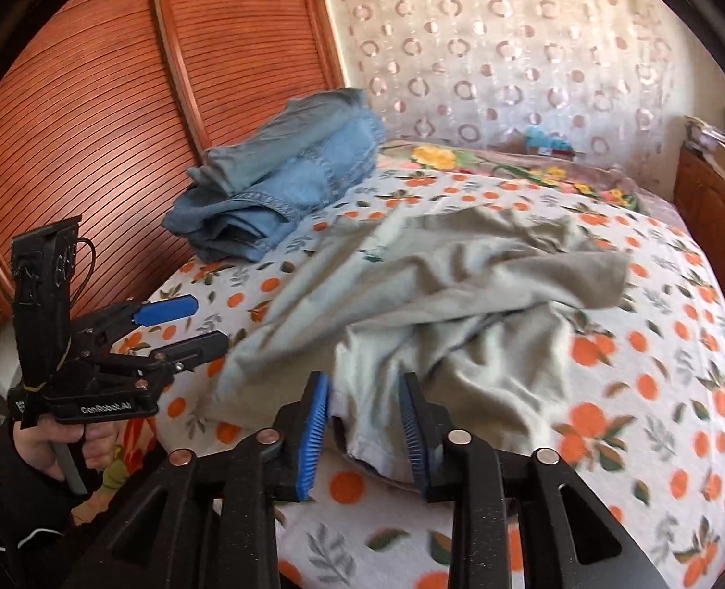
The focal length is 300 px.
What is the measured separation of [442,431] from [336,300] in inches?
6.87

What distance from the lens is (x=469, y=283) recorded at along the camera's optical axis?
189 millimetres

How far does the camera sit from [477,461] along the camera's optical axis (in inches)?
2.44

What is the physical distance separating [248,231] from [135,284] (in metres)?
0.642

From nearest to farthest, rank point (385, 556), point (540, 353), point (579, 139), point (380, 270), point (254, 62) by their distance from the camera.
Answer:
1. point (385, 556)
2. point (540, 353)
3. point (380, 270)
4. point (254, 62)
5. point (579, 139)

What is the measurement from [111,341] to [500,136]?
215.2cm

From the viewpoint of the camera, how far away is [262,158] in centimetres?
27.2

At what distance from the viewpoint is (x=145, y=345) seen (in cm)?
26.7

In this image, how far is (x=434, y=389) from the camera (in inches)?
6.16

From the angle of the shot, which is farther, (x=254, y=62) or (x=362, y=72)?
(x=362, y=72)

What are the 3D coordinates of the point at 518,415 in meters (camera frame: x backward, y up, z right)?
(-0.118, -0.057, 0.074)

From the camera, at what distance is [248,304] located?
277 mm

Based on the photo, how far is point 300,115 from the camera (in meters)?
0.319

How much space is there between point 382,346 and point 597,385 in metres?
0.151

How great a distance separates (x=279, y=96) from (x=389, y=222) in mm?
946

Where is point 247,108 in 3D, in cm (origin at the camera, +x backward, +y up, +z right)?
(-79.9, 62.6, -38.3)

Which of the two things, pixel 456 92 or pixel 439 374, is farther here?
pixel 456 92

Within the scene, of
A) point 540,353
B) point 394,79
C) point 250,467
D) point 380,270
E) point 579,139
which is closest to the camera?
point 250,467

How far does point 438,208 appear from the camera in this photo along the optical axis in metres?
0.339

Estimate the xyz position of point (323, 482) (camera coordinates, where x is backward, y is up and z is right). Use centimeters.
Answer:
(-14.5, -10.8, -2.2)

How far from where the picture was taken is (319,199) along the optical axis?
0.320 meters

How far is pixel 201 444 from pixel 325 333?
0.127m

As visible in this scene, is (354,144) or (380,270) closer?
(380,270)
